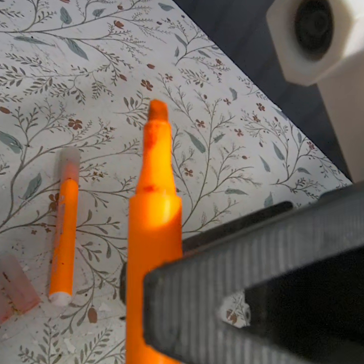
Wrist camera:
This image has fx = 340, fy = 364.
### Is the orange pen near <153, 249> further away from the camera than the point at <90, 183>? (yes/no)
No.

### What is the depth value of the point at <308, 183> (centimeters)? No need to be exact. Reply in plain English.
Looking through the camera, the point at <308, 183> is about 49 cm away.

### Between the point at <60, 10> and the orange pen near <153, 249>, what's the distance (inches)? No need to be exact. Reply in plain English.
The straight-line distance between the point at <60, 10> and the orange pen near <153, 249> is 17 in.

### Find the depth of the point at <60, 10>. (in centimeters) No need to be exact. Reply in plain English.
The point at <60, 10> appears at a camera distance of 43 cm.

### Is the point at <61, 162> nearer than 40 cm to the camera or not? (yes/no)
Yes.

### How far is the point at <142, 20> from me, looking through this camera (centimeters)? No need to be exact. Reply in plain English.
From the viewpoint of this photo, the point at <142, 20> is 52 cm away.

